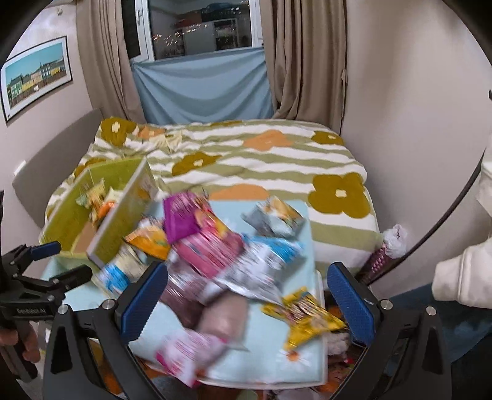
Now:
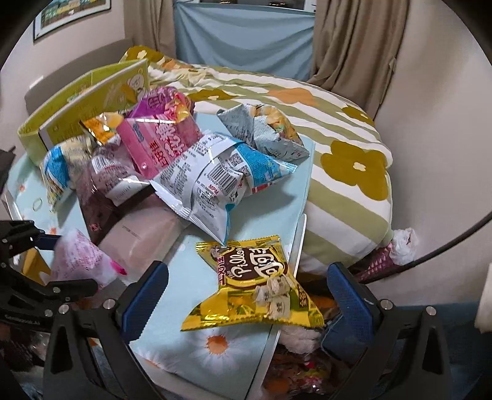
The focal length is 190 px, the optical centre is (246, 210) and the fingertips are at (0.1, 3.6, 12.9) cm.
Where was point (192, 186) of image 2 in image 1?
[256, 281]
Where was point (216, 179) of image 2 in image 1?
[268, 273]
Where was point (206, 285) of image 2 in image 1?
[280, 329]
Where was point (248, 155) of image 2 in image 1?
[279, 250]
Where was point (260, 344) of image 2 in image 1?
[317, 347]
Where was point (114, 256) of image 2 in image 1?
[218, 334]
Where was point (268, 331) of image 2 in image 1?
[319, 339]
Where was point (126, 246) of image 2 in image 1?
[226, 327]
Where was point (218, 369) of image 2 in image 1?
[301, 368]
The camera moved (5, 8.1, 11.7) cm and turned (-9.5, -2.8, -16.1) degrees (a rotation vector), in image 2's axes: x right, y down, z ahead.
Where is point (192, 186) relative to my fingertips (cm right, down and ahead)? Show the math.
Same point in image 1: (256, 281)
Lens distortion: too large to triangulate
Depth ≈ 15.6 cm
Right of the camera = (x - centre x) · depth / focal length = (192 - 246) · 15.6 / 190 = -4.4 cm
Down from the camera = (y - centre y) · depth / focal length = (186 - 210) · 15.6 / 190 = -2.0 cm
From the fingertips = (right, down, depth) - fingertips = (-4.4, -2.0, 15.6) - (0.1, 3.6, 12.9) = (-4.5, -5.6, 2.7) cm
Would closing now pinch that exact spot? no
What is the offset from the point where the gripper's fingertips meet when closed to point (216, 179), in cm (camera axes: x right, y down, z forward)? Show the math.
Same point in image 1: (268, 273)
Lens distortion: too large to triangulate
Depth ≈ 15.2 cm
Right of the camera = (x - centre x) · depth / focal length = (216 - 246) · 15.2 / 190 = -2.4 cm
Down from the camera = (y - centre y) · depth / focal length = (179 - 210) · 15.2 / 190 = -2.5 cm
From the fingertips = (right, down, depth) - fingertips = (-2.4, -2.5, 15.2) - (0.1, 3.6, 12.9) = (-2.5, -6.1, 2.3) cm
Would closing now pinch that exact spot? no
